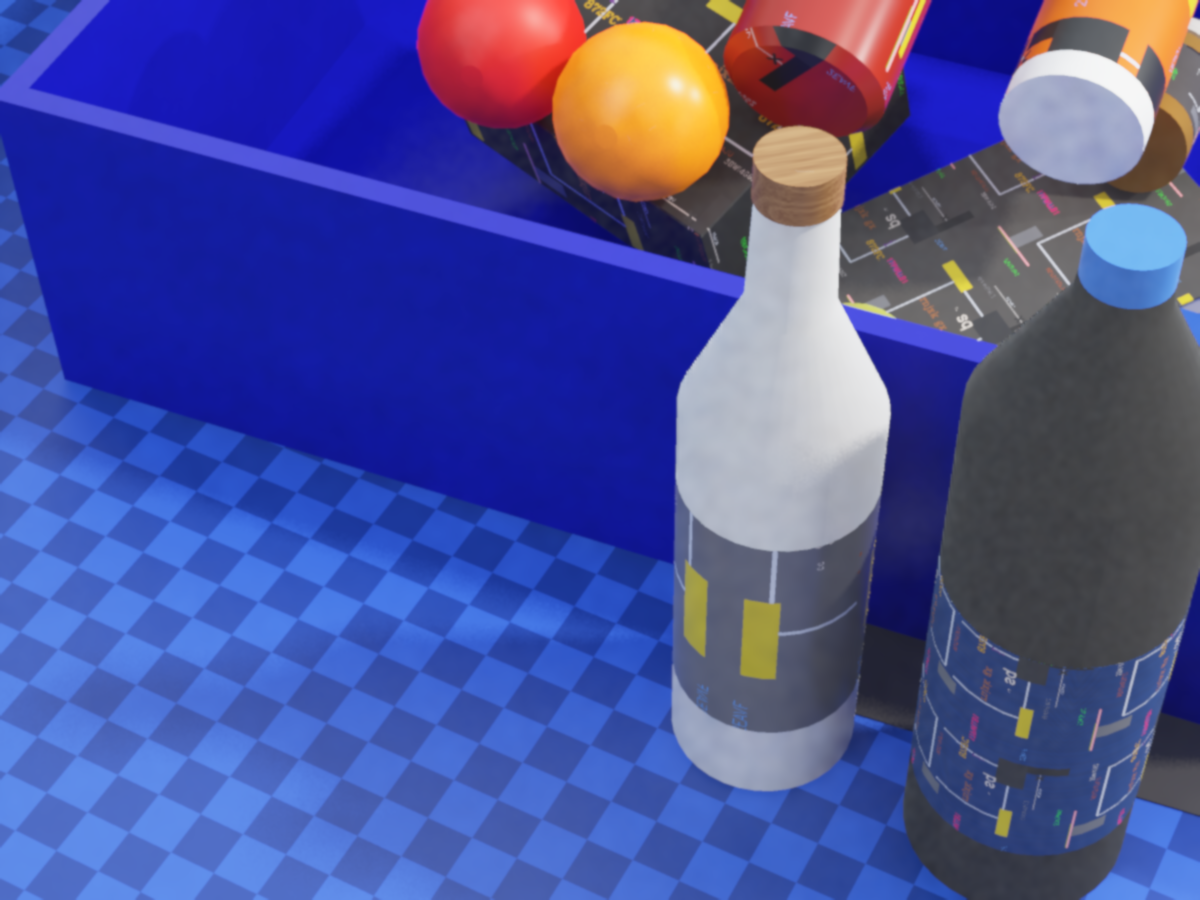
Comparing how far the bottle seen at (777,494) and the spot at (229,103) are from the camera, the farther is the spot at (229,103).
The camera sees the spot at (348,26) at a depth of 1.26 meters.
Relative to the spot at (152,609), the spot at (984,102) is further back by 0.23 meters.
